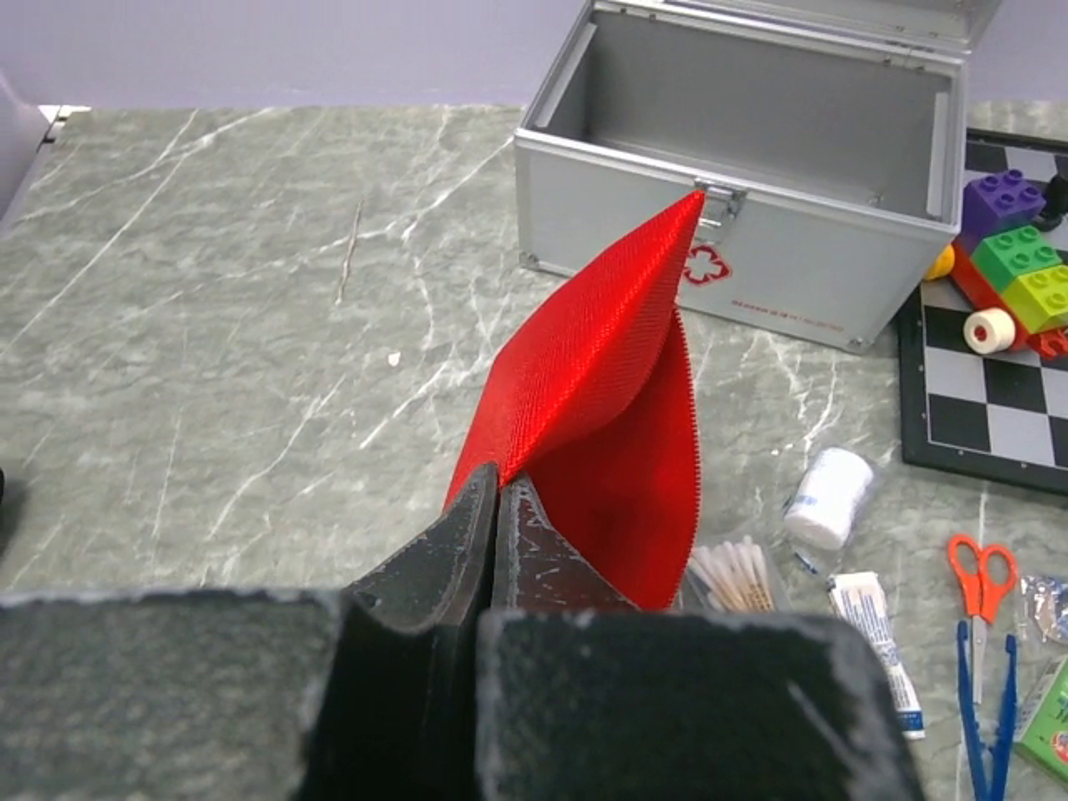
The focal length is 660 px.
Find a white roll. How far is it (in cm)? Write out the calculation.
Pixel: (831, 491)
Edges: (808, 543), (852, 454)
Span in pixels = sqrt((852 - 808)^2 + (543 - 454)^2) = 99 px
Actual span: about 5.7 cm
Distance = focal length * actual span / span in pixels = 660 * 5.7 / 99 = 38.0 cm
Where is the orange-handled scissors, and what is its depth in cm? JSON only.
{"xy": [980, 588], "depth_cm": 36.5}
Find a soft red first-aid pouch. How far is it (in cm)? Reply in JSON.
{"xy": [584, 409], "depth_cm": 15.4}
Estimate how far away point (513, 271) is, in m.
0.484
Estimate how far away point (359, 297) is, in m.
0.475
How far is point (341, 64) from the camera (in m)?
0.552
